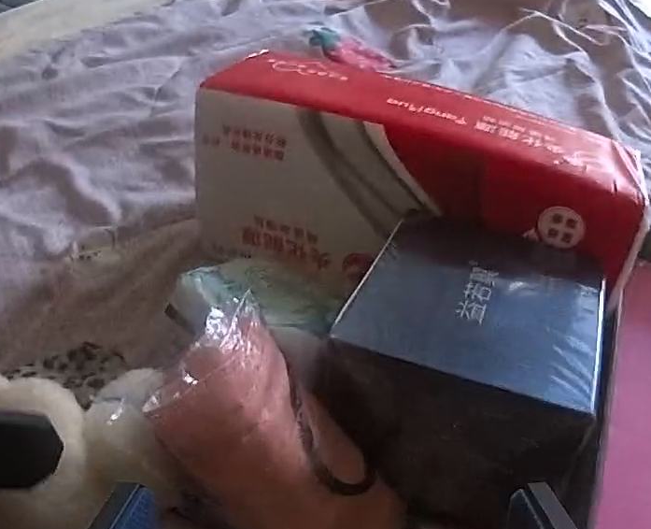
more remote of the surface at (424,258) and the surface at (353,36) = surface at (353,36)
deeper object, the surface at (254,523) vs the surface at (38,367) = surface at (38,367)
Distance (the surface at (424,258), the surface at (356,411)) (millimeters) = 53
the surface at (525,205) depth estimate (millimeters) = 191
